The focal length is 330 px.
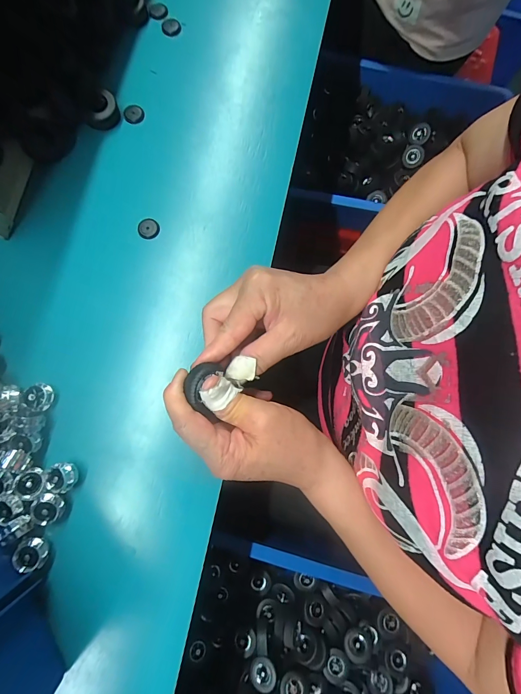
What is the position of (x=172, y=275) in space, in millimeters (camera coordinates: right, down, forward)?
(-87, -71, 326)

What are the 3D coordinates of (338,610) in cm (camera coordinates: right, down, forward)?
(11.1, 37.6, 47.0)

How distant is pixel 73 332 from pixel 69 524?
0.561 ft

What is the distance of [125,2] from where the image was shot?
0.387 metres

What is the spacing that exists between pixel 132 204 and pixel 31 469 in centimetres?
26.9

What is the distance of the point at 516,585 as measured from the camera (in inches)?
5.91

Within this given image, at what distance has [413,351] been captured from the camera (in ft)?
0.712

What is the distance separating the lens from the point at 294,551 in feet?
1.327

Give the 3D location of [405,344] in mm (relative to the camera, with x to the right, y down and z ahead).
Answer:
(99, -2, 223)

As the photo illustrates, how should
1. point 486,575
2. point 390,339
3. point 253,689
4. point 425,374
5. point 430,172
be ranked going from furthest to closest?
point 253,689, point 430,172, point 390,339, point 425,374, point 486,575

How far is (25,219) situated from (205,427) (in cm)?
30.4

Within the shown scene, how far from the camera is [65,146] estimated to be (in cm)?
35.8

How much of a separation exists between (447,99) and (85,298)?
0.742 m

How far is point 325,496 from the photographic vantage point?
0.242 metres

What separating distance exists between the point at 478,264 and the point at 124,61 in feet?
1.437

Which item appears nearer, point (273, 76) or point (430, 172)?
point (430, 172)

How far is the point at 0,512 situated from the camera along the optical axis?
0.270 meters

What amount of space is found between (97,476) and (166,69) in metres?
0.448

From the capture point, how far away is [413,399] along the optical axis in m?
0.212

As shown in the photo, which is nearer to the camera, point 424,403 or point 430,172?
point 424,403

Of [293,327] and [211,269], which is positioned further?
[211,269]

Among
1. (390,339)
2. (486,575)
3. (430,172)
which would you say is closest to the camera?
(486,575)

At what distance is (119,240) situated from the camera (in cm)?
33.7
